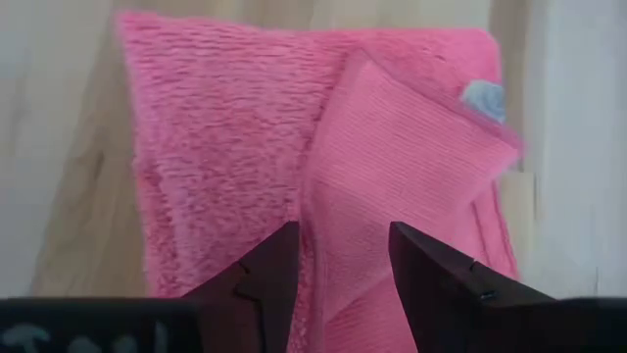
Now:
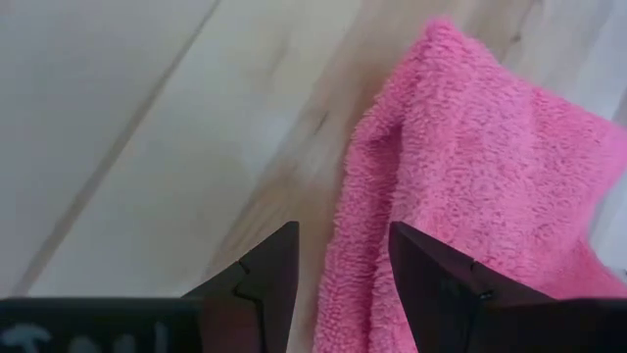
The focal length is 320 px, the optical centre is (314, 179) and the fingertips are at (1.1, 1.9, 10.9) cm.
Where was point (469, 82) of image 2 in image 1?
[193, 65]
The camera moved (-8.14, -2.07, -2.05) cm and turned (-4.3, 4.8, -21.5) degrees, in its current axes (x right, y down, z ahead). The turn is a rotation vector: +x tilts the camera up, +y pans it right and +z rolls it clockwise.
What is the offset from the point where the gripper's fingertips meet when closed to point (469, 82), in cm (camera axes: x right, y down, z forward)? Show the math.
Same point in image 1: (193, 65)
Lens distortion: small
Without the rotation = (193, 65) rotated by (4.3, -4.8, 21.5) degrees = (216, -11)
Disparity in x = 216 − 469 = -253 px
Pixels from centre = 216 − 314 = -98 px
Depth = (focal length × move right − pixels from centre × move ahead) ÷ disparity = (320 × (-8.14) − (-98) × (-2.05)) ÷ (-253) = (-2604.8 − 200.9) ÷ (-253) = -2805.7 ÷ (-253) = 11.1 cm
Right of the camera = (x − centre x) × depth ÷ focal length = (469 − 314) × 11.1 ÷ 320 = 5.4 cm
Down from the camera = (y − centre y) × depth ÷ focal length = (82 − 179) × 11.1 ÷ 320 = -3.4 cm
Offset = (right, down, depth) − fingertips = (5.4, -3.4, 11.1) − (1.1, 1.9, 10.9) = (4.3, -5.3, 0.2) cm
Between the fingers? no
